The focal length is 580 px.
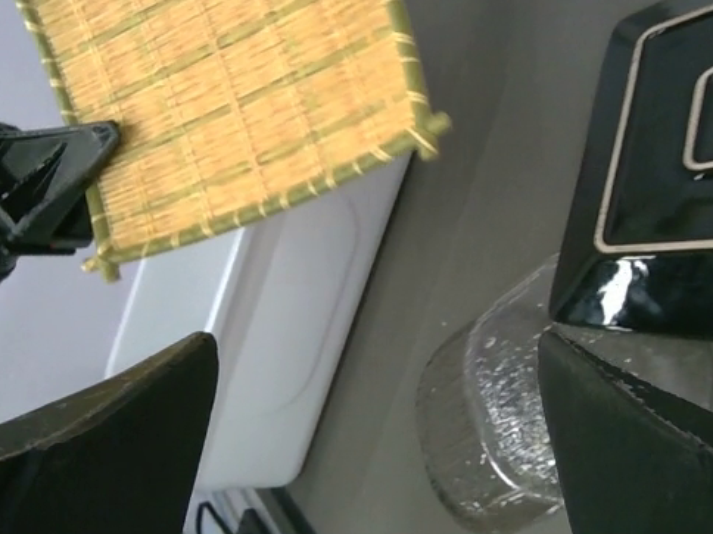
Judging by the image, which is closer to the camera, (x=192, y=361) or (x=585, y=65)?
(x=192, y=361)

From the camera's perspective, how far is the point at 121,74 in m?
0.335

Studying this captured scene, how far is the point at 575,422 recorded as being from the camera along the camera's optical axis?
0.117 m

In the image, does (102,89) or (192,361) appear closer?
(192,361)

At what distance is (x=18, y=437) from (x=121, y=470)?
0.059 feet

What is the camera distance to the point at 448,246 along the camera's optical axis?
0.467 m

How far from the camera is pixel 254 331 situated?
48.3 centimetres

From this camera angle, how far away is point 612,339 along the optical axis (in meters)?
0.324

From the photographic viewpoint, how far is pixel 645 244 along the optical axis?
272 millimetres

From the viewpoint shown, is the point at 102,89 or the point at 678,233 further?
the point at 102,89

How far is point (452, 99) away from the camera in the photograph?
20.14 inches

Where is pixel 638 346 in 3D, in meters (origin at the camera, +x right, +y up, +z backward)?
(0.156, -0.044, -0.309)

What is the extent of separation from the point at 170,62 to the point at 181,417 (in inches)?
10.07

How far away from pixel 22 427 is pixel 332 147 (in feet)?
0.751

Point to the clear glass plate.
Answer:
(495, 409)

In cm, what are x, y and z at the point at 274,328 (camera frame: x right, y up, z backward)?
(-6.8, -5.2, -49.4)

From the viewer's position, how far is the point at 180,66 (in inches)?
12.69

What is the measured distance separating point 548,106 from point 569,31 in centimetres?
5.8
